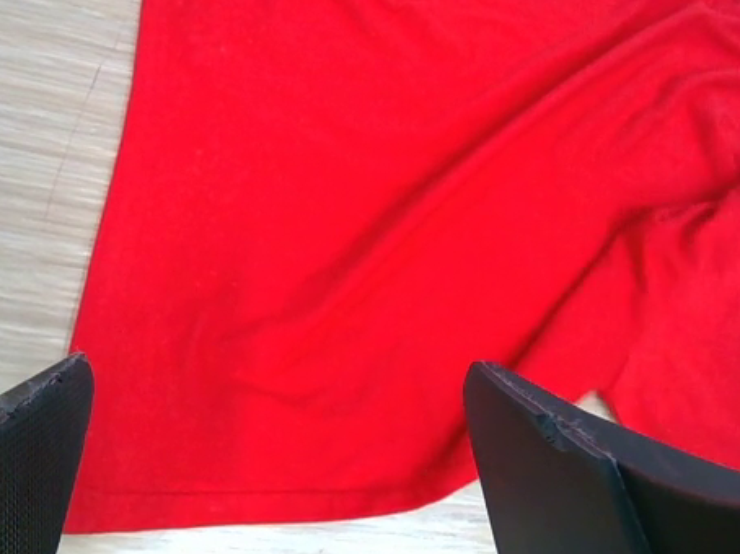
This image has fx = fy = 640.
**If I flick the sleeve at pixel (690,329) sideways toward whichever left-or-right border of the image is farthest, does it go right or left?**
Left

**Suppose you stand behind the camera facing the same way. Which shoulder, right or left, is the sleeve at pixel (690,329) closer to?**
Right

